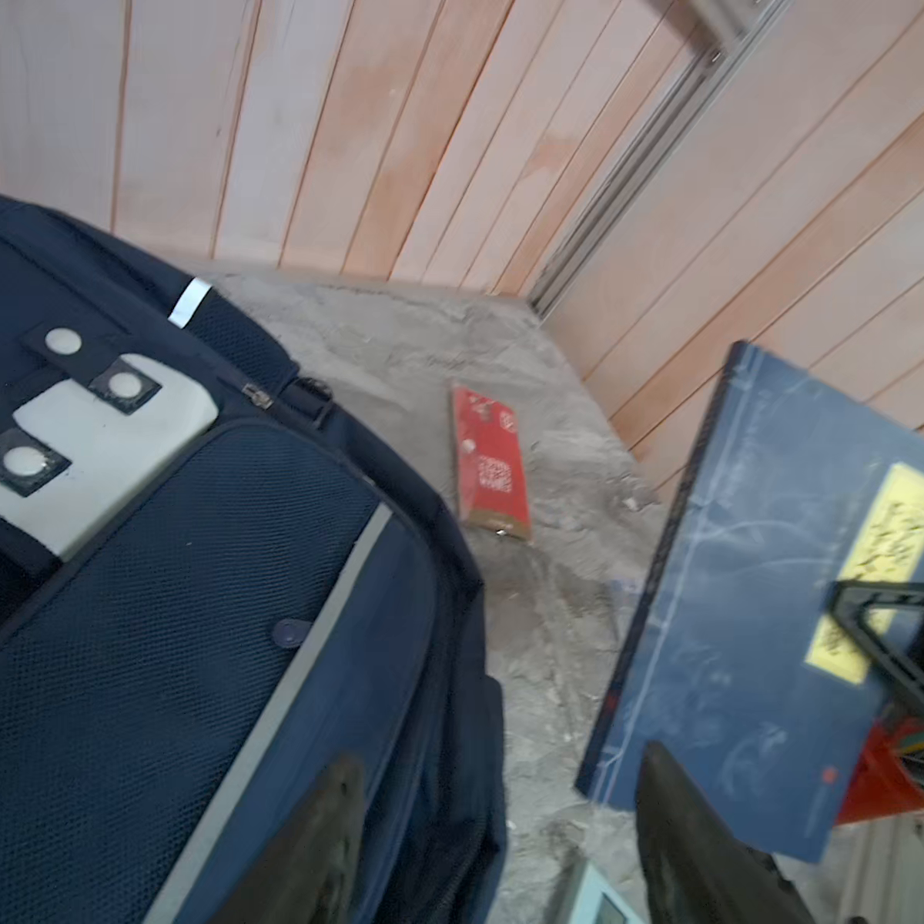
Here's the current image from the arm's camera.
Vertical direction of the red packet from the bag at pixel x=165, y=601 in the frame: up
The translation of the blue book at pixel x=817, y=495 that puts it where the red packet at pixel x=489, y=453 is, in camera coordinates, is 148 mm left, 27 mm up and 287 mm forward.
toward the bag at pixel x=165, y=601, the camera-relative depth direction for the red packet: closer
Left/right direction to push the red packet to the bag at pixel x=165, y=601: left.
